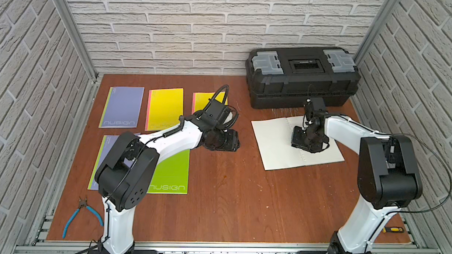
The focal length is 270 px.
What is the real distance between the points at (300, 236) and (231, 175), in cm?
27.6
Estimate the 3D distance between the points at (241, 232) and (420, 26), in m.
0.863
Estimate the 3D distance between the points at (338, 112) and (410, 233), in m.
0.474
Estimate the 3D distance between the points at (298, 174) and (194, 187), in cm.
36.6
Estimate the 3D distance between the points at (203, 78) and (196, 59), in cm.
9.3
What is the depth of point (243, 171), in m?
0.943
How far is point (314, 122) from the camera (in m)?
0.749
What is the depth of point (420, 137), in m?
0.846
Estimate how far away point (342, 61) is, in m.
1.039
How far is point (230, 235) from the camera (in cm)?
81.2
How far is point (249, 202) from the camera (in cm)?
87.3
